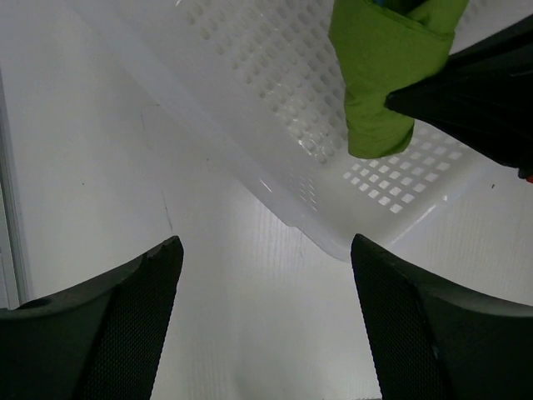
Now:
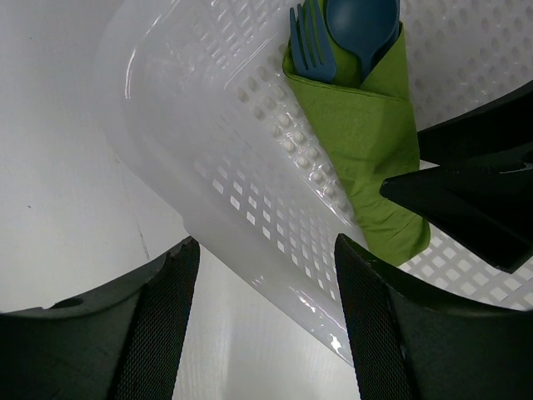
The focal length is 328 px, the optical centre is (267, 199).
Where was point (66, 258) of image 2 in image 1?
[103, 227]
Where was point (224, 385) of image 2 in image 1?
[233, 353]
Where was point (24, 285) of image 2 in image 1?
[70, 250]
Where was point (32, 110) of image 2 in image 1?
[85, 107]
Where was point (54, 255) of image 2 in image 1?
[94, 224]
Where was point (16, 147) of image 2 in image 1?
[72, 135]
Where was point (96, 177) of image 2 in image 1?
[129, 158]
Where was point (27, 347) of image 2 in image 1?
on the gripper
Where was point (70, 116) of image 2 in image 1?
[111, 110]
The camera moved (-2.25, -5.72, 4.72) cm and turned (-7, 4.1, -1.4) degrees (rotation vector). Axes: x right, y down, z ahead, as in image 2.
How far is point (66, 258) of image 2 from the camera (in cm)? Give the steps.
Same point in image 1: (103, 227)
Lens distortion: small
Without the rotation = (103, 227) rotated by (7, -4.1, 1.4) degrees = (73, 183)
Disparity in y = 183 - 258 = -75 px
Pixels from centre = 183 - 199 = -16 px
Depth = (focal length * move down - pixels from centre * move ahead) / disparity = (328 * (-5.72) - (-16) * 4.72) / (-75) = (-1876.16 - (-75.52)) / (-75) = -1800.64 / (-75) = 24.0 cm
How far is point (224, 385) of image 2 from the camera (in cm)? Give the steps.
Same point in image 1: (233, 353)
Lens distortion: small
Without the rotation = (233, 353) rotated by (7, -4.1, 1.4) degrees = (208, 307)
Disparity in y = 307 - 385 = -78 px
Pixels from centre = 307 - 199 = 108 px
Depth = (focal length * move down - pixels from centre * move ahead) / disparity = (328 * (-5.72) - 108 * 4.72) / (-78) = (-1876.16 - 509.76) / (-78) = -2385.92 / (-78) = 30.6 cm
